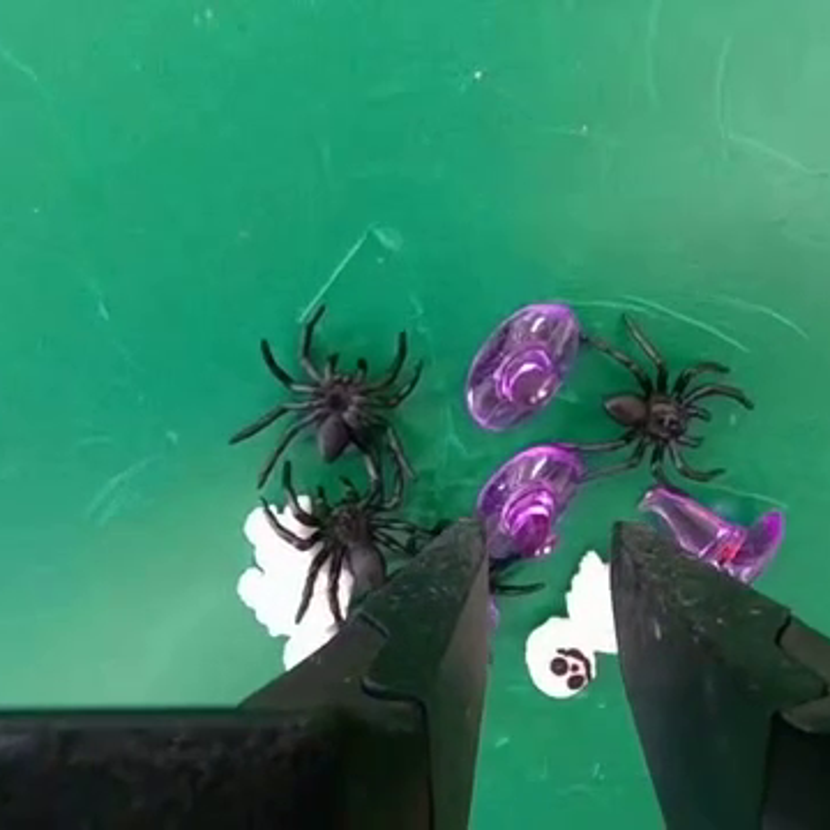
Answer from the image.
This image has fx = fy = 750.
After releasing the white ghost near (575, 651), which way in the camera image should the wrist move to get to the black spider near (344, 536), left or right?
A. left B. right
A.
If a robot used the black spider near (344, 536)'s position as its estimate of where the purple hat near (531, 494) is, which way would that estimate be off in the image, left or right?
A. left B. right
A.
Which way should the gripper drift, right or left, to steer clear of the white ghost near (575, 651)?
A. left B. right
A.
